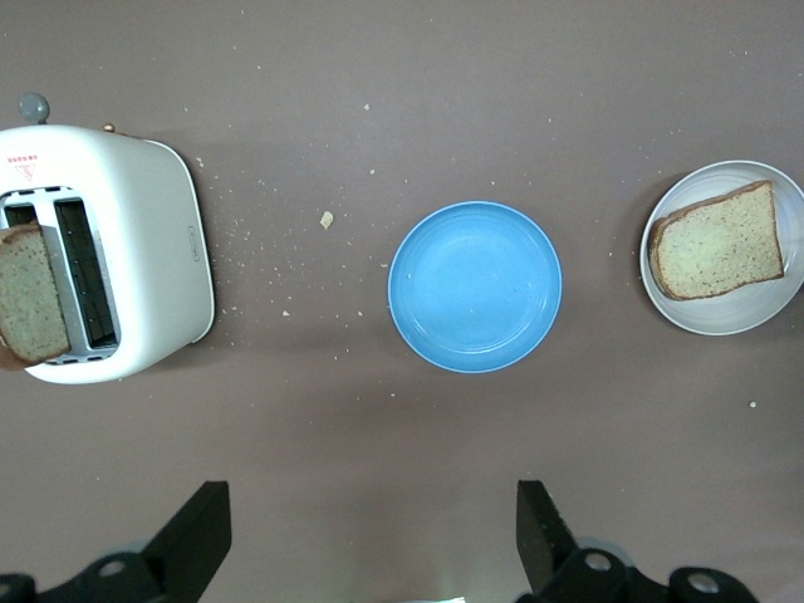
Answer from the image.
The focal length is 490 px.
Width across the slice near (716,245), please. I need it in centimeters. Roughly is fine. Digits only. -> 14
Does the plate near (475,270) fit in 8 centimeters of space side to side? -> no
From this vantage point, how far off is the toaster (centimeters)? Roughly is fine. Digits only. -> 40
